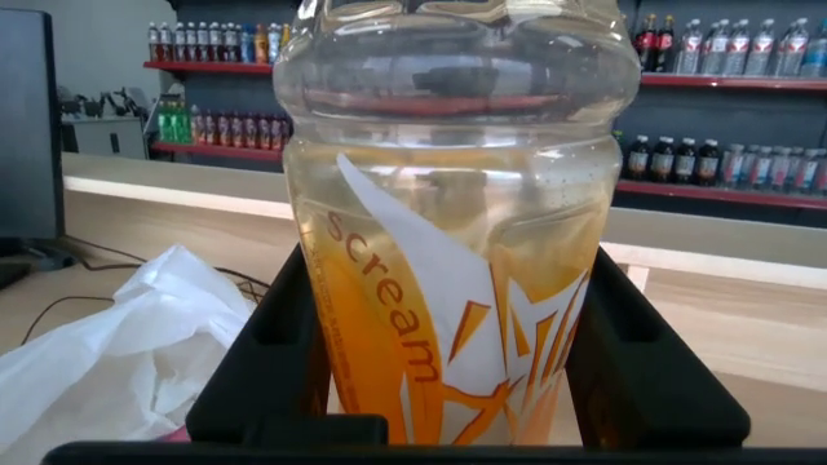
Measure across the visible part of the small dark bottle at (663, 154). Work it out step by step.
Real span ≈ 17.8 cm
Edges: (659, 180), (666, 137)
Span in the image = √((666 - 659)² + (180 - 137)²) = 44 px
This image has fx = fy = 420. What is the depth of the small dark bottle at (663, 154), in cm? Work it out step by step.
Distance = focal length × real span / span in the image = 420 × 17.8 / 44 = 169.9 cm
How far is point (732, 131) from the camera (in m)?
1.78
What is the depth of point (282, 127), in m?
2.06
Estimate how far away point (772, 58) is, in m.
1.55
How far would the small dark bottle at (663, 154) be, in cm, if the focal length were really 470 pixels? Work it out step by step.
Distance = focal length × real span / span in the image = 470 × 17.8 / 44 = 190.1 cm
